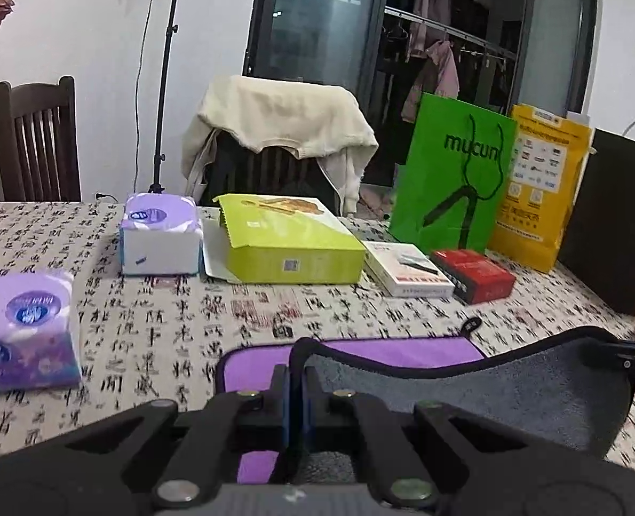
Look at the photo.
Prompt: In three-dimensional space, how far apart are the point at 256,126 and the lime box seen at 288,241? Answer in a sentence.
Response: I get 974 mm.

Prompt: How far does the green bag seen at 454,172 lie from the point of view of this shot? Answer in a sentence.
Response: I'd estimate 634 mm.

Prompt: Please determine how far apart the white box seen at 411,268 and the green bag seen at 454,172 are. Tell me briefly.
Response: Close to 204 mm.

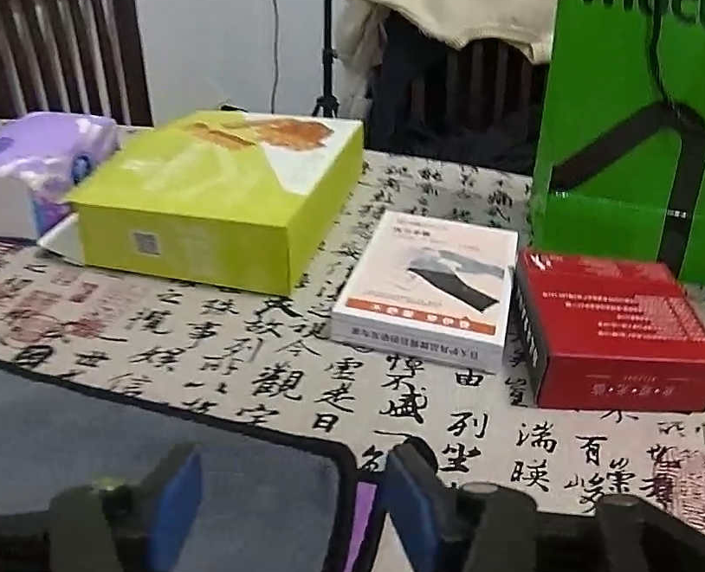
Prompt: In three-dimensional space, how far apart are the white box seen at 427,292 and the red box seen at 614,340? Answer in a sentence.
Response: I get 112 mm.

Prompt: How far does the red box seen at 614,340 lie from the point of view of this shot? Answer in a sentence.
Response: I'd estimate 321 mm.

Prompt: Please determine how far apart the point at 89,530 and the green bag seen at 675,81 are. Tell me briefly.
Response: Close to 424 mm.

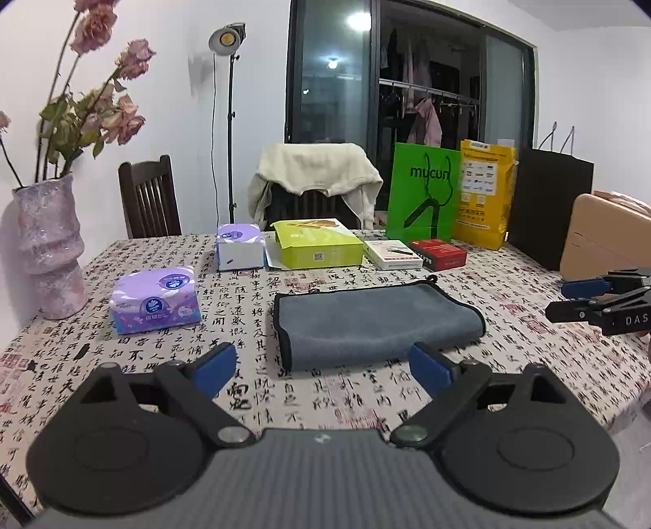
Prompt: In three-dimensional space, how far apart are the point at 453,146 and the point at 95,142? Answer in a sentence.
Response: I get 3496 mm.

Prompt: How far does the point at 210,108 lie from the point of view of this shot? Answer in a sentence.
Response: I'd estimate 1592 mm.

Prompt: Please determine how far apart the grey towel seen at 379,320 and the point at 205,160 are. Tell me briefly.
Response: Close to 1697 mm.

